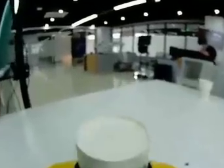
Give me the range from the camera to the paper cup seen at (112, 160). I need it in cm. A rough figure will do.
About 7 centimeters.
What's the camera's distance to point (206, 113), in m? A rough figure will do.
About 0.42 meters.
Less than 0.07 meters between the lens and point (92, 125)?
No.
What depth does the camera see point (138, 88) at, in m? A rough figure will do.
About 0.72 meters.
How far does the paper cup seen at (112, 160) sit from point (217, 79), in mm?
About 827 millimeters.
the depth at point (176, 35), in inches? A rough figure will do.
About 190 inches.
